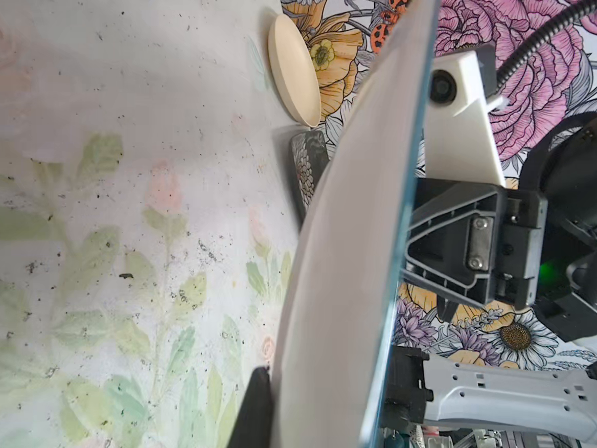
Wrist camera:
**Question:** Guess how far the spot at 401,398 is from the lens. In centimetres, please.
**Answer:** 45.5

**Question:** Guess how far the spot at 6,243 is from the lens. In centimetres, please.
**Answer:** 19.0

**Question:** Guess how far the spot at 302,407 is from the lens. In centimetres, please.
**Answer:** 6.4

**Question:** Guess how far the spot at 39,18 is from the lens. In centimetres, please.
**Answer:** 22.1

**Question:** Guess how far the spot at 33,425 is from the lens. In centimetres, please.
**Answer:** 19.4

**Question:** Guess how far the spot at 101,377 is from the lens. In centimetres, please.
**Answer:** 23.2

